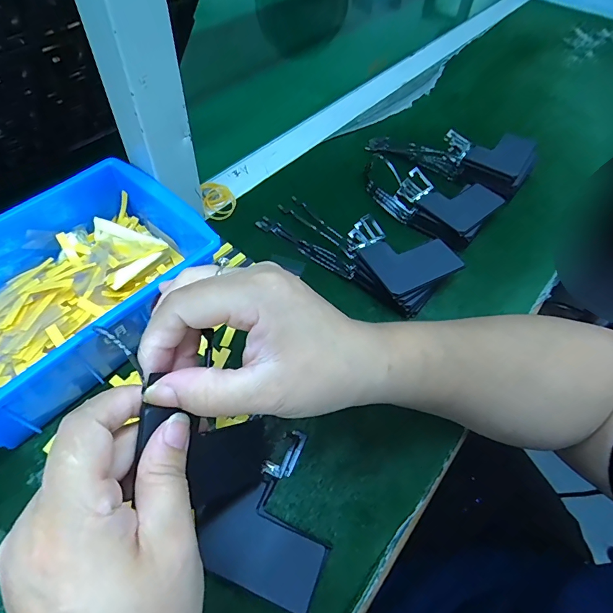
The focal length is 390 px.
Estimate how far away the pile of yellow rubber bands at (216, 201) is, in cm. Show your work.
Opposite edges: (218, 183), (218, 221)
Physical span ≈ 3.8 cm
Apparent span = 221 - 183 = 38 px
Depth = focal length · physical span / apparent span = 390 · 3.8 / 38 = 39.0 cm
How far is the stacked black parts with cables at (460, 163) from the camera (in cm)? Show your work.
Opposite edges: (371, 139), (521, 185)
Physical span ≈ 18.0 cm
Apparent span = √((521 - 371)² + (185 - 139)²) = 157 px
Depth = focal length · physical span / apparent span = 390 · 18.0 / 157 = 44.7 cm
